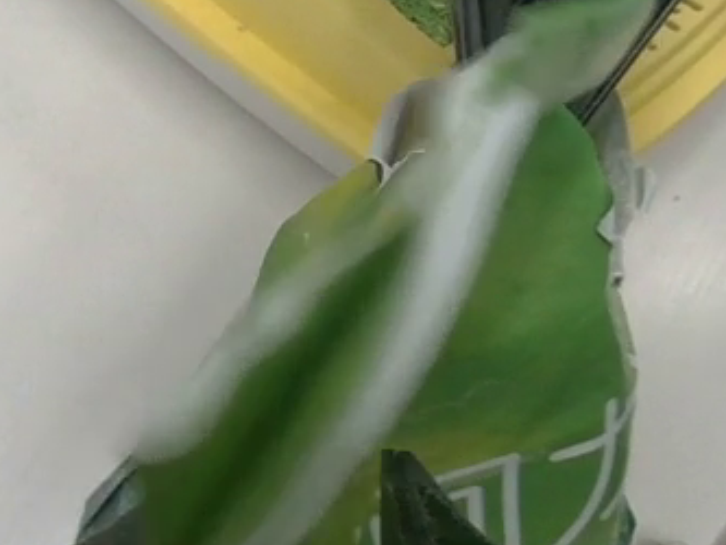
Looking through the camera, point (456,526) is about 4.1 inches away.
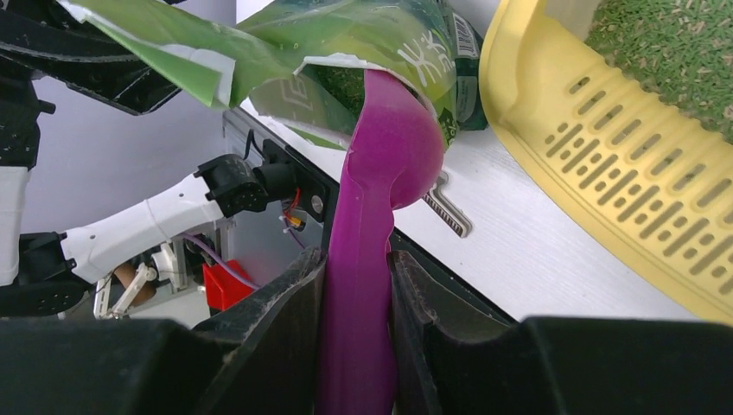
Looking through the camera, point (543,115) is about 8.6 inches away.
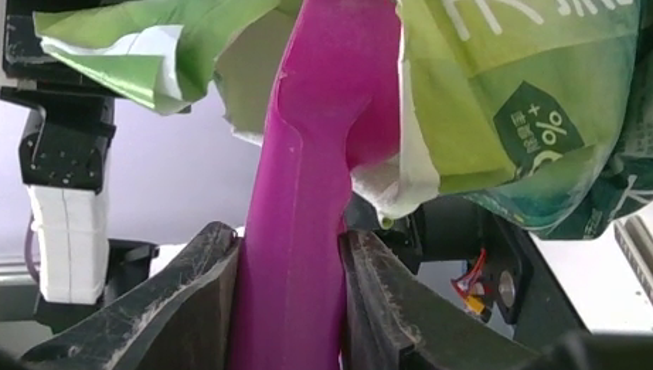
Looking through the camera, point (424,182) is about 6.5 inches away.
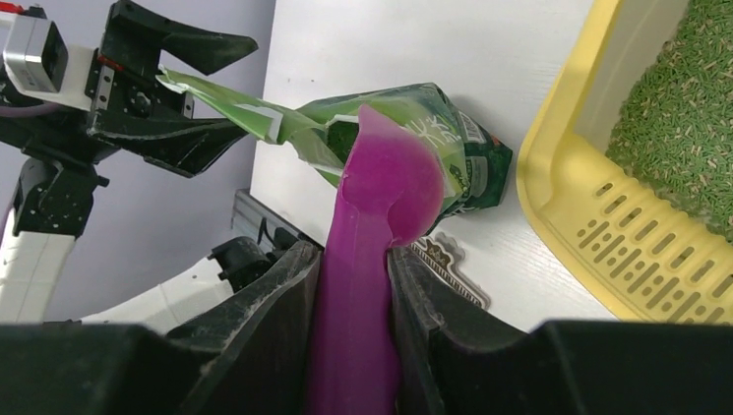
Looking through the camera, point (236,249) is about 25.2 inches away.
